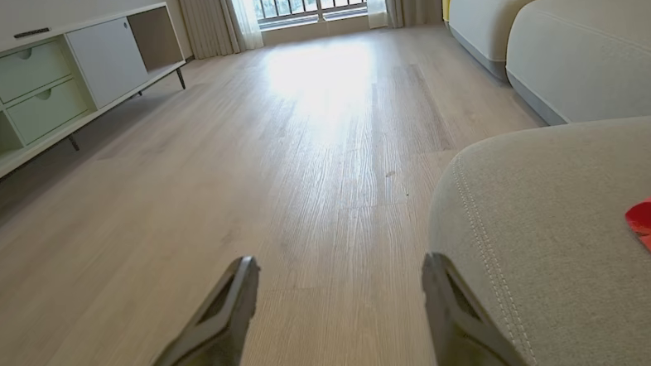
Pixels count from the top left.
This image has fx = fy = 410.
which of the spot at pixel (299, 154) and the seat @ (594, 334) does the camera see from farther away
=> Checking the spot at pixel (299, 154) against the seat @ (594, 334), the farther from the camera turns out to be the spot at pixel (299, 154).
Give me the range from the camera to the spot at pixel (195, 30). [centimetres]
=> Along the camera's viewing axis, the spot at pixel (195, 30) is 342.0 centimetres out.
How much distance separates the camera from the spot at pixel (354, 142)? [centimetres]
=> In camera coordinates, the spot at pixel (354, 142) has a depth of 144.9 centimetres.
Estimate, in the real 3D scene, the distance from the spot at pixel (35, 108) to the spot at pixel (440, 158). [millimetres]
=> The distance from the spot at pixel (35, 108) to the spot at pixel (440, 158) is 1410 millimetres.
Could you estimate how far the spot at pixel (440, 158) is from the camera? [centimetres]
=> The z-distance from the camera to the spot at pixel (440, 158) is 122.5 centimetres.
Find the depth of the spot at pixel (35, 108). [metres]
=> The spot at pixel (35, 108) sits 1.482 metres from the camera.
